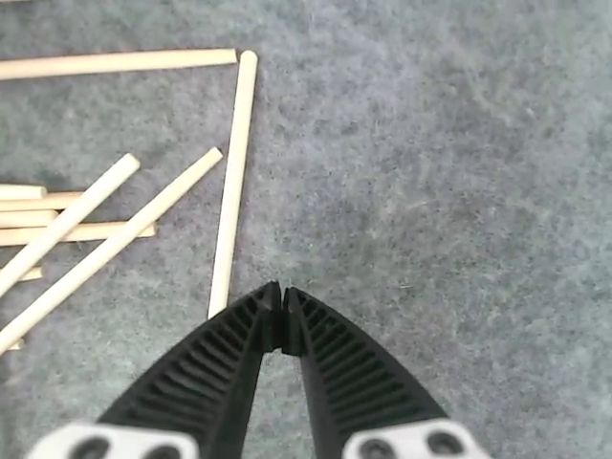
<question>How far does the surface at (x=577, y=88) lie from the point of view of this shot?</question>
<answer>Approximately 149 mm.</answer>
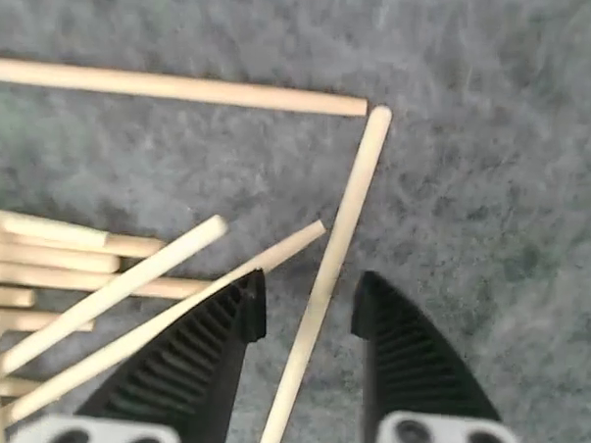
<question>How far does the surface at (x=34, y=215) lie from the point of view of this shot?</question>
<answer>Approximately 125 mm.</answer>
